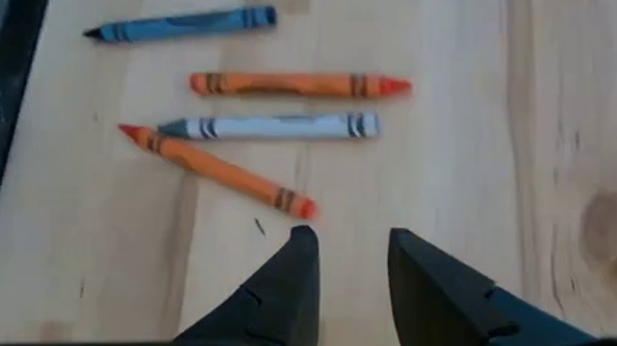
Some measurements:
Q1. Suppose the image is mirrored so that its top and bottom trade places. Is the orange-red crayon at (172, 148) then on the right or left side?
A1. left

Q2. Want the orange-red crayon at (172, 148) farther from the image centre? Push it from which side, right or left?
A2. right

